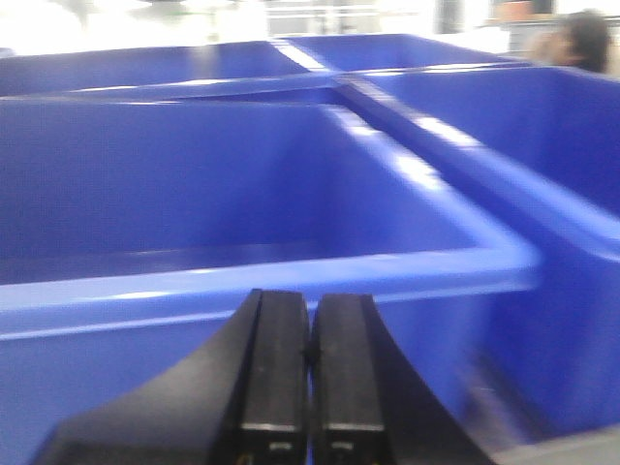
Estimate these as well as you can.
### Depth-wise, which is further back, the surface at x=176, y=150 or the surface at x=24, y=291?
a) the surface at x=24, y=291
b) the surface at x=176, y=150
b

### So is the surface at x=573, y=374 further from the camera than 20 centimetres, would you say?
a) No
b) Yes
b

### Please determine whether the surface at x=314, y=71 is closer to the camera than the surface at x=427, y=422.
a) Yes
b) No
b

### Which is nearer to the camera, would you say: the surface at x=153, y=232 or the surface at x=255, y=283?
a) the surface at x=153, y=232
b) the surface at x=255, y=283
b

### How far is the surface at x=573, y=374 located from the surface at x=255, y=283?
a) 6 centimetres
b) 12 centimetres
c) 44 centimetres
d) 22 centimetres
d

